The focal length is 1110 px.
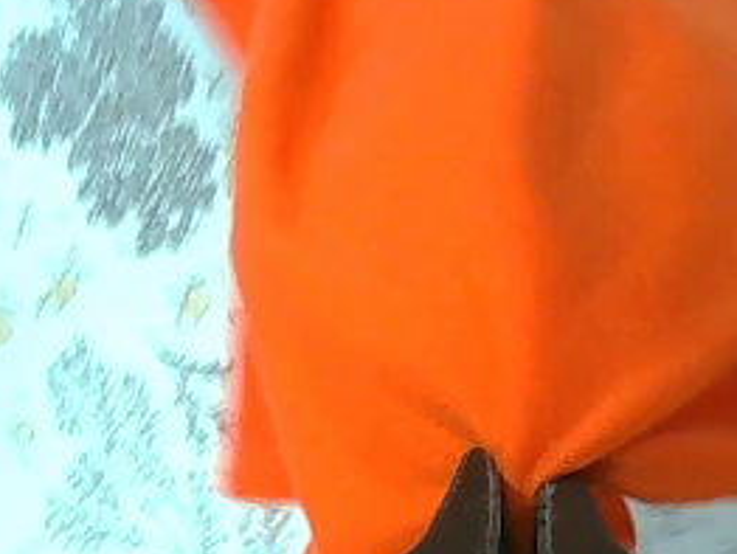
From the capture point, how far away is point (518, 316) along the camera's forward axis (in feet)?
0.496

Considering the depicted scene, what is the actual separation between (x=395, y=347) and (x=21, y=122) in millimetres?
333

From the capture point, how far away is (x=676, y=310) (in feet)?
0.506

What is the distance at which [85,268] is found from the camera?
1.433 feet

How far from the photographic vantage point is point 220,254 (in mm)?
407

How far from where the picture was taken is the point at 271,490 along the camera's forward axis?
38.9 cm

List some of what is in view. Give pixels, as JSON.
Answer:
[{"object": "orange-red t-shirt", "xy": [564, 181]}]

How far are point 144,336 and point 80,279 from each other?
0.038 metres

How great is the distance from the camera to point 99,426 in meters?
0.428

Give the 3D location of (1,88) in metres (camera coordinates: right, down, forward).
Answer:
(-0.143, -0.074, 0.465)

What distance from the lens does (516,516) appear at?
11.6 cm

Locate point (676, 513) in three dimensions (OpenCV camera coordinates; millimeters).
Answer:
(92, 71, 320)

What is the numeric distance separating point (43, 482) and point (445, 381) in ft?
1.049

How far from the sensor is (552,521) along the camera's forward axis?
11.2 centimetres
